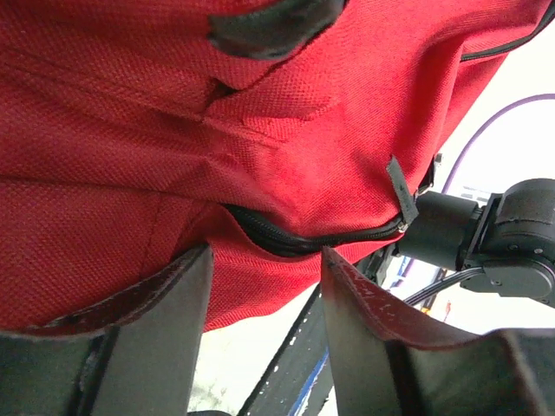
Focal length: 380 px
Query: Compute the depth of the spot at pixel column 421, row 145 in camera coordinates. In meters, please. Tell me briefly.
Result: About 0.209 m from the camera.
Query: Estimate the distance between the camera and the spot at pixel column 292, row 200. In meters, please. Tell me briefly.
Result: Approximately 0.161 m.
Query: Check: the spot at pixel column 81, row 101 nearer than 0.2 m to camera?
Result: yes
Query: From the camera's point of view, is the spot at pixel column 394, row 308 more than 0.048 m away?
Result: yes
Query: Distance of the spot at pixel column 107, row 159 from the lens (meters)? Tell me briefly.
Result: 0.090 m, roughly.
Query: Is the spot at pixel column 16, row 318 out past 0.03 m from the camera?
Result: yes
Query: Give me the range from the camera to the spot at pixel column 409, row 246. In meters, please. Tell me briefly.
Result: Depth: 0.321 m.
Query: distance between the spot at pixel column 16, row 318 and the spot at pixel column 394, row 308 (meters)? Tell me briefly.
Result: Approximately 0.086 m.
